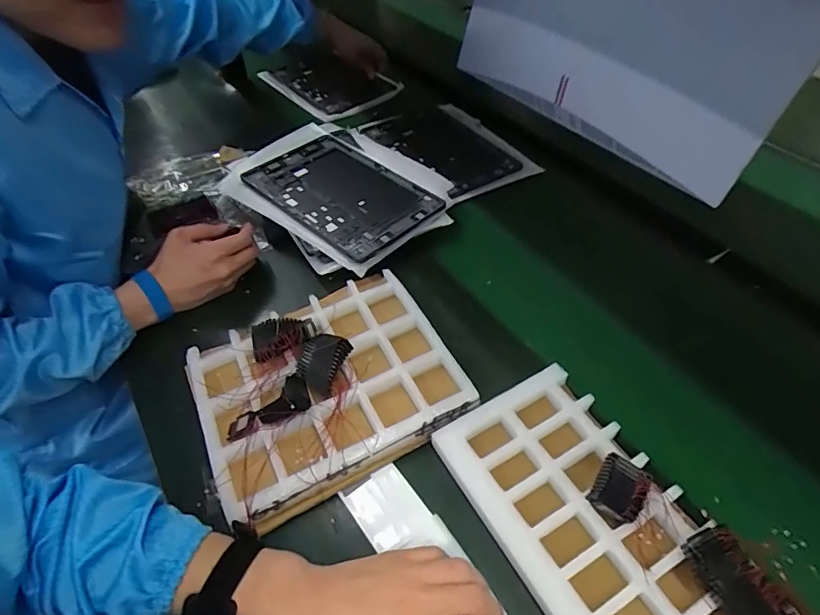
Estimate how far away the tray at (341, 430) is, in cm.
51.8
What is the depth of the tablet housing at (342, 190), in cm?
69.6
